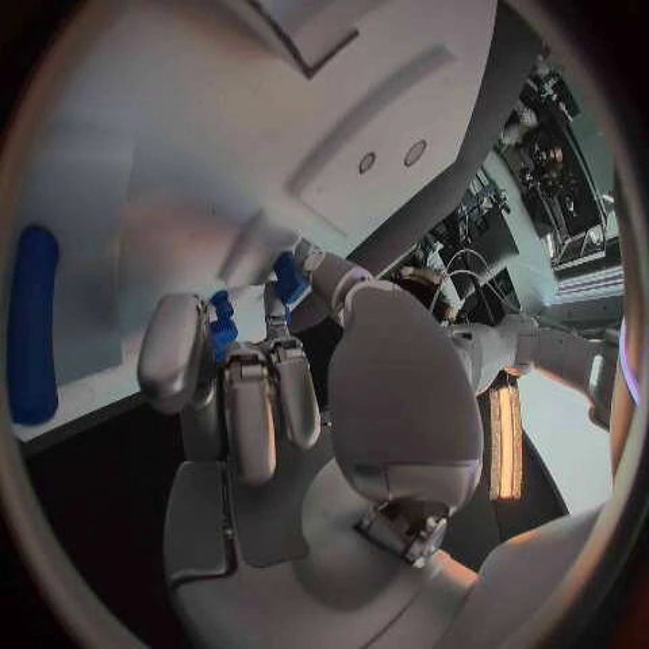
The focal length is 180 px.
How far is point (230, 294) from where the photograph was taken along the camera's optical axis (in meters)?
0.14

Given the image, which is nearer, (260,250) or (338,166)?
(338,166)

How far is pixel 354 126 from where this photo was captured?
6.7cm

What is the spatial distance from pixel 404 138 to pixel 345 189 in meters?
0.05

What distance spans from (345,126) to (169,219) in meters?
0.08

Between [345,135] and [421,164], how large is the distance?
3.97 inches

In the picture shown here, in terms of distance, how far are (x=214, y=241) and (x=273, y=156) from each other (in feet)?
0.15

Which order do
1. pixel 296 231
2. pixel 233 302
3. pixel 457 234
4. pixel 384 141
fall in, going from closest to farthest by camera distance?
pixel 384 141 → pixel 296 231 → pixel 233 302 → pixel 457 234

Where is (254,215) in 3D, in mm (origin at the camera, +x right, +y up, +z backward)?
(-34, 46, -86)

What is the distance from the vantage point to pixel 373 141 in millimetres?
77

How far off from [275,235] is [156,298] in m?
0.08

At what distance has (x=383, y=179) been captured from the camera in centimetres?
11.6

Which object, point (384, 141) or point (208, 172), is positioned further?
point (384, 141)

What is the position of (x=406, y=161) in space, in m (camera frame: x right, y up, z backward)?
(0.066, 0.100, -0.109)

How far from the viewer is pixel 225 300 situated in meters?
0.12

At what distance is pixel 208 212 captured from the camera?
0.07 meters

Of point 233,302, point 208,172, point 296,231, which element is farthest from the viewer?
point 233,302

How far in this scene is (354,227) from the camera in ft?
0.55

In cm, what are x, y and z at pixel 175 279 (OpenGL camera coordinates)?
(-7.7, 1.9, -7.8)

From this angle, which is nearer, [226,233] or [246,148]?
[246,148]

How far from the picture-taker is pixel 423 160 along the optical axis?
11.8 centimetres

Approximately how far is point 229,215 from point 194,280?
42mm

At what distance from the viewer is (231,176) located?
0.06 m
